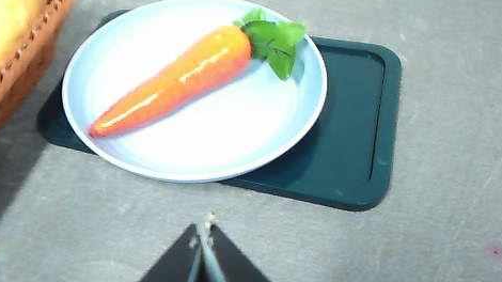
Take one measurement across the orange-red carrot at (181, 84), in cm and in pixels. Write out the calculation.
Actual size: about 12.2 cm
Edges: (117, 133), (247, 35)
Size in pixels = sqrt((247 - 117)^2 + (133 - 35)^2) = 163 px
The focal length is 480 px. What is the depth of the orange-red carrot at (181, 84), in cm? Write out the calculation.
Distance = focal length * actual size / size in pixels = 480 * 12.2 / 163 = 35.9 cm
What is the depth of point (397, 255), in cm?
29.8
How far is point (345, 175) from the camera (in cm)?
32.9
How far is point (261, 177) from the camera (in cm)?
33.0
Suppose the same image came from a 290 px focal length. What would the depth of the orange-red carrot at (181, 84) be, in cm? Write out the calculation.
Distance = focal length * actual size / size in pixels = 290 * 12.2 / 163 = 21.7 cm
